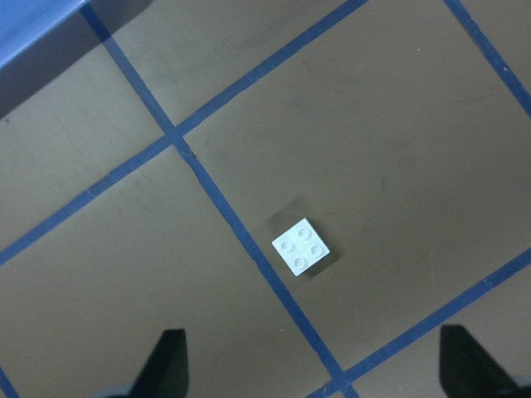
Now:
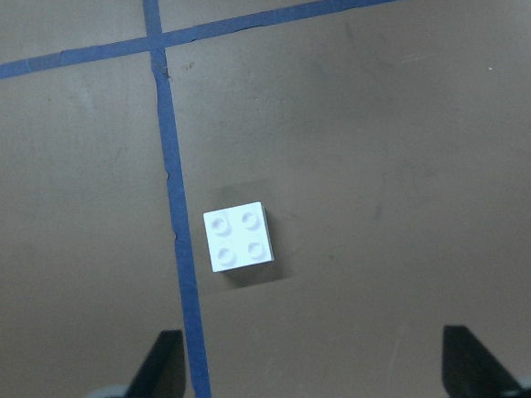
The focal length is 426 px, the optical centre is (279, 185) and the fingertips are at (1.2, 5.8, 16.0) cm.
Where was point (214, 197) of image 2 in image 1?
[270, 225]
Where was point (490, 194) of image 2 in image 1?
[453, 140]
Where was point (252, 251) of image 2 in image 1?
[314, 252]
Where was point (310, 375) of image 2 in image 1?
[385, 308]
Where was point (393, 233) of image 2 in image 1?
[399, 195]
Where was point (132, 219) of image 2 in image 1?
[221, 265]
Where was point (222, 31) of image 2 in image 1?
[218, 106]
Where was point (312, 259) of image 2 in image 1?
[354, 237]
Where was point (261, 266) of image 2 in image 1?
[324, 258]
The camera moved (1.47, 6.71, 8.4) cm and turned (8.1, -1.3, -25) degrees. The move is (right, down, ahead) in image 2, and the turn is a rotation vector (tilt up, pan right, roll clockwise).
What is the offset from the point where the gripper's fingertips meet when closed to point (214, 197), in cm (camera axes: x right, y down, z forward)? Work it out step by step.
Same point in image 1: (270, 225)
Lens distortion: small
With the camera's turn undone = (270, 225) rotated by (-8.1, 1.3, 25) degrees = (250, 279)
Parallax in y = 279 - 197 = 82 px
Pixels from centre = 279 - 185 = 94 px
Depth = (focal length · move down - pixels from centre · move ahead) / parallax = (426 · 6.71 - 94 · 8.4) / 82 = (2858.46 - 789.6) / 82 = 2068.86 / 82 = 25.2 cm
Right of the camera = (x - centre x) · depth / focal length = (214 - 279) · 25.2 / 426 = -3.8 cm
Down from the camera = (y - centre y) · depth / focal length = (197 - 185) · 25.2 / 426 = 0.7 cm
Offset = (right, down, depth) - fingertips = (-3.8, 0.7, 25.2) - (1.2, 5.8, 16.0) = (-5.0, -5.1, 9.2) cm
Between the fingers? no
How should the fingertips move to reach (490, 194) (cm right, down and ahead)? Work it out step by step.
Same point in image 1: (453, 140)
Lens distortion: small
With the camera's turn undone = (453, 140) rotated by (-8.1, 1.3, 25) degrees = (455, 280)
Parallax in y = 280 - 194 = 86 px
Pixels from centre = 280 - 185 = 95 px
Depth = (focal length · move down - pixels from centre · move ahead) / parallax = (426 · 6.71 - 95 · 8.4) / 86 = (2858.46 - 798) / 86 = 2060.46 / 86 = 24.0 cm
Right of the camera = (x - centre x) · depth / focal length = (490 - 279) · 24.0 / 426 = 11.9 cm
Down from the camera = (y - centre y) · depth / focal length = (194 - 185) · 24.0 / 426 = 0.5 cm
Offset = (right, down, depth) - fingertips = (11.9, 0.5, 24.0) - (1.2, 5.8, 16.0) = (10.7, -5.3, 8.0) cm
Between the fingers? no
